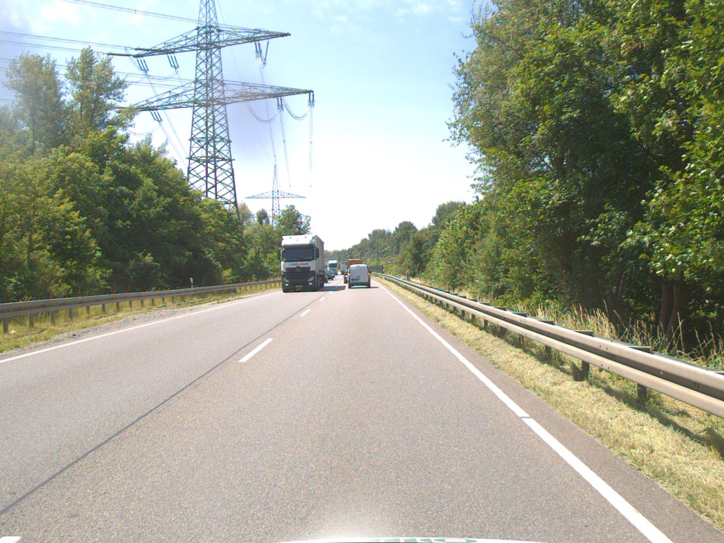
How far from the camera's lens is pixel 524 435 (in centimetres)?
668

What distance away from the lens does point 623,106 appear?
1500 centimetres

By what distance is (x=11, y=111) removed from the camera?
5171 centimetres

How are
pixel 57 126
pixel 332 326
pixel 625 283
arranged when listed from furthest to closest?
pixel 57 126 > pixel 625 283 > pixel 332 326

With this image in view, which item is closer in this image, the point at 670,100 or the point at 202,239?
the point at 670,100

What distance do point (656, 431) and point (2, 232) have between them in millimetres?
29038

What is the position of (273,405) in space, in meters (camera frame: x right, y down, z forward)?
(-0.99, 1.44, 8.25)

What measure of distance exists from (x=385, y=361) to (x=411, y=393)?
10.2ft

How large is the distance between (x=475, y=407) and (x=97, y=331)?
1264 cm

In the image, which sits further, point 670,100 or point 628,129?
point 628,129

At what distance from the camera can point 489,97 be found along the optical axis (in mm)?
22045

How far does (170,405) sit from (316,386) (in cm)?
208

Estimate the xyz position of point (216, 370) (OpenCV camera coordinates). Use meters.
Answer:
(-2.17, 1.41, 10.99)

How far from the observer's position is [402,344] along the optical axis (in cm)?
1493

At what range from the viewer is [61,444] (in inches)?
252

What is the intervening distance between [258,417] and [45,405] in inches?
99.4

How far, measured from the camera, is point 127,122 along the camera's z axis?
56547 mm

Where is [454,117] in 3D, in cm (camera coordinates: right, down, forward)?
(297, -474, 2353)

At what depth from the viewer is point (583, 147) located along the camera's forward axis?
16988 mm

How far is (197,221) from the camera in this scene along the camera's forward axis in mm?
62067

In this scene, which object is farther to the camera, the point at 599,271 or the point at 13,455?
the point at 599,271

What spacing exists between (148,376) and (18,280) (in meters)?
21.6

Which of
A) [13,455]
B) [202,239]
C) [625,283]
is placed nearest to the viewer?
[13,455]
